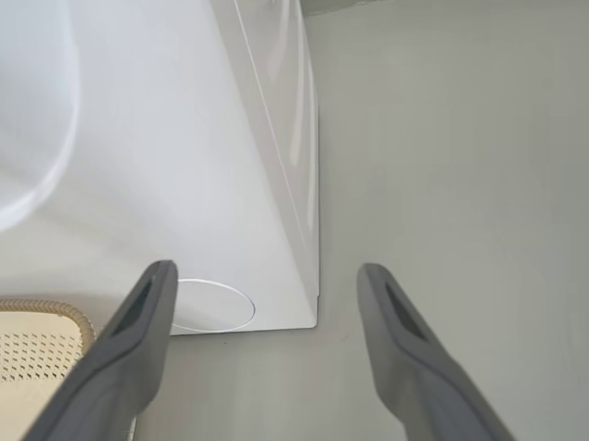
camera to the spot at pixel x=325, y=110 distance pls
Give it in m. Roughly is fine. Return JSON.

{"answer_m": 0.69}

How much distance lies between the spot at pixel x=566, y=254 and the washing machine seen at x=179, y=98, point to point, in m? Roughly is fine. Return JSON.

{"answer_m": 0.40}

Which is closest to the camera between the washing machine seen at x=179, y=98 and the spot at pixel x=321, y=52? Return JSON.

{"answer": "washing machine seen at x=179, y=98"}

